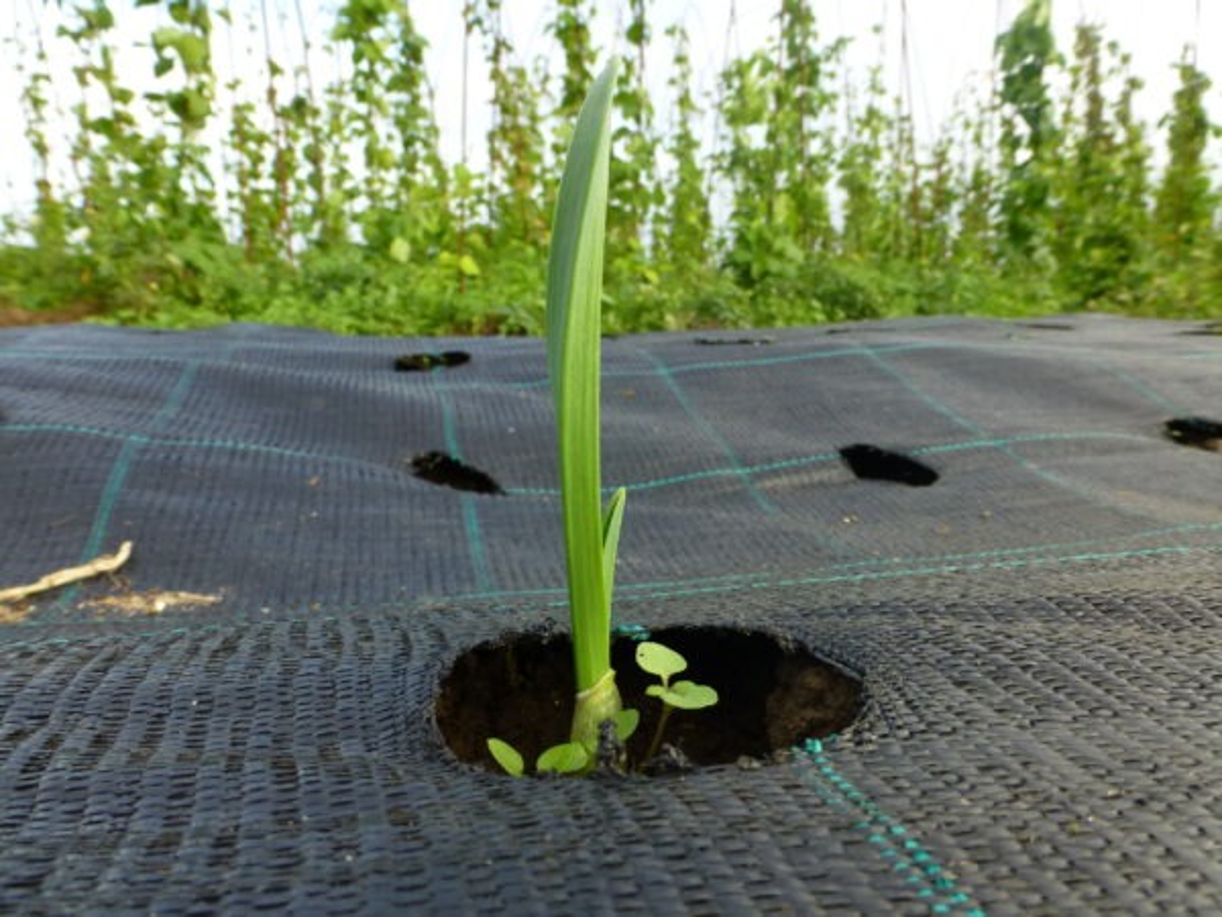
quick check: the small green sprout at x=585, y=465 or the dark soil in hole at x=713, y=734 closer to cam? the small green sprout
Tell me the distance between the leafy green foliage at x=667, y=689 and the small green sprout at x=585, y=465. approx. 2.0 in
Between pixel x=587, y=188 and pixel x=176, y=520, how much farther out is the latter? approx. 8.1 in
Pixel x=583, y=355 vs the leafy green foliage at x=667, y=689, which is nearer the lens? pixel x=583, y=355
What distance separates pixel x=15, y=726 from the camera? approx. 9.6 in
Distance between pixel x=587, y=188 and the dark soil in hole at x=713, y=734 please approx. 5.1 in
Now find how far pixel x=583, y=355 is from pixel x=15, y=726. approx. 5.3 in
